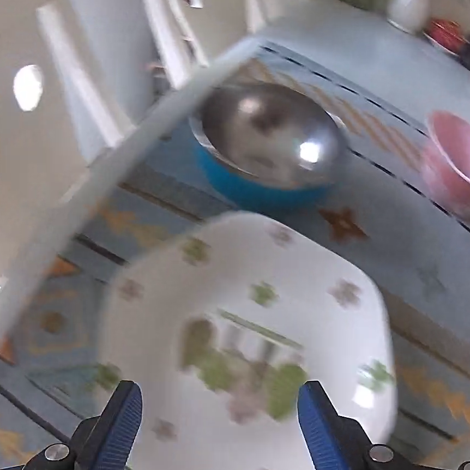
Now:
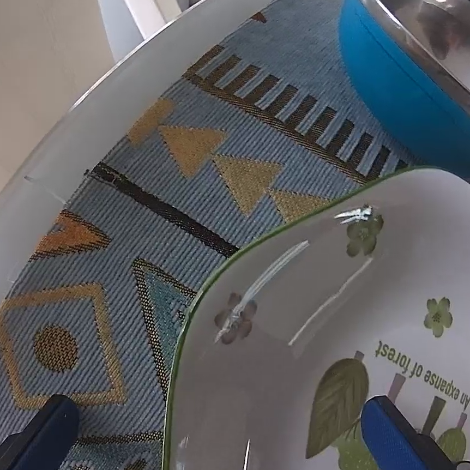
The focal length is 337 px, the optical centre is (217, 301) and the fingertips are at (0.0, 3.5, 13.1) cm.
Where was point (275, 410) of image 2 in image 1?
[159, 344]
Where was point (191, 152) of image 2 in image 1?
[119, 224]
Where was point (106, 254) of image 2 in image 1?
[79, 276]
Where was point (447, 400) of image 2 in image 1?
[277, 344]
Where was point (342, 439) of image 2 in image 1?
[203, 363]
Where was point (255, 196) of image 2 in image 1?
[152, 242]
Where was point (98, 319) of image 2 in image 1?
[76, 307]
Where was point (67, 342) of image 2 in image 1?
[60, 319]
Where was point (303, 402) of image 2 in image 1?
[172, 341]
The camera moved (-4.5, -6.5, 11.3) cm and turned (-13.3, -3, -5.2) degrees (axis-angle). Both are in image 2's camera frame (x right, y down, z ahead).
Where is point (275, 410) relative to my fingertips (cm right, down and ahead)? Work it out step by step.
In image 1: (159, 344)
Lens distortion: small
With the camera's turn undone = (159, 344) rotated by (13.3, 3, 5.2) degrees = (177, 261)
Disparity in y = 261 - 410 = -149 px
Pixels from centre = 261 - 301 = -40 px
Depth = (focal length × move down - pixels from centre × move ahead) / disparity = (337 × (-6.5) - (-40) × 11.3) / (-149) = (-2190.5 - (-452)) / (-149) = -1738.5 / (-149) = 11.7 cm
Right of the camera ≈ 2.1 cm
Down from the camera ≈ 4.0 cm
From the fingertips = (right, down, depth) - fingertips = (2.1, 4.0, 11.7) - (0.0, 3.5, 13.1) = (2.1, 0.5, -1.4) cm
Between the fingers? maybe
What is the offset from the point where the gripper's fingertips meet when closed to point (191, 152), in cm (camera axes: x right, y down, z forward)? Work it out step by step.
In image 1: (119, 224)
Lens distortion: too large to triangulate
Depth by eye ≈ 12.4 cm
Right of the camera ≈ -1.0 cm
Down from the camera ≈ -5.9 cm
From the fingertips = (right, down, depth) - fingertips = (-1.0, -5.9, 12.4) - (0.0, 3.5, 13.1) = (-1.0, -9.4, -0.7) cm
Between the fingers? no
